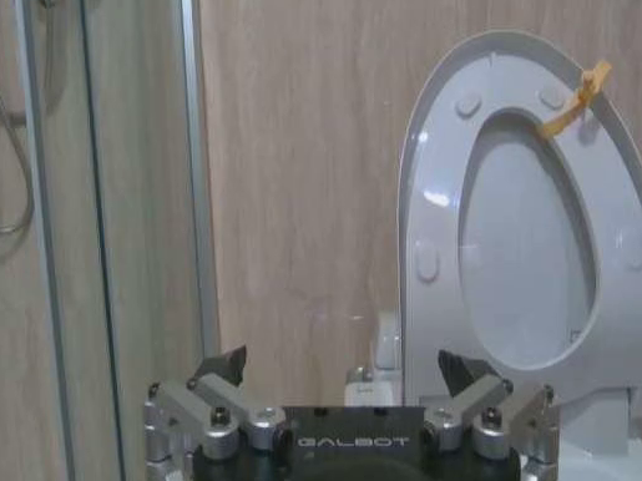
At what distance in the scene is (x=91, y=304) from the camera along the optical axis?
57.8cm

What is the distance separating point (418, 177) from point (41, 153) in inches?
20.38

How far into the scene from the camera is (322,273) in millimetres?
961

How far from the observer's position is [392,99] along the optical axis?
0.909 metres

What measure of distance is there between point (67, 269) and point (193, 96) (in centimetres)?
45.7

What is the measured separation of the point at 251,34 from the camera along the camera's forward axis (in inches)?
36.04

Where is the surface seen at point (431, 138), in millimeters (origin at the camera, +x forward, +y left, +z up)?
(632, -176, 119)

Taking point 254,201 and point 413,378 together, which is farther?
point 254,201

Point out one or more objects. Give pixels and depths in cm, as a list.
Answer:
- lid (525, 242): 64.7 cm

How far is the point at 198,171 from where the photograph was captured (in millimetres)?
928

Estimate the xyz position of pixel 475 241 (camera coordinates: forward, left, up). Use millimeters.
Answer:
(653, -253, -1)

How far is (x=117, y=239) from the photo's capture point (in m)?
0.644

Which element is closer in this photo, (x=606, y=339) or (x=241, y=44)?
(x=606, y=339)

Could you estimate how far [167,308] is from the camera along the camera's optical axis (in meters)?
0.842

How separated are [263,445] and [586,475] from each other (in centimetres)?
64.7

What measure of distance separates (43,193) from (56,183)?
0.074 ft

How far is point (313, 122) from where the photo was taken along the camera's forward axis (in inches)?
36.42
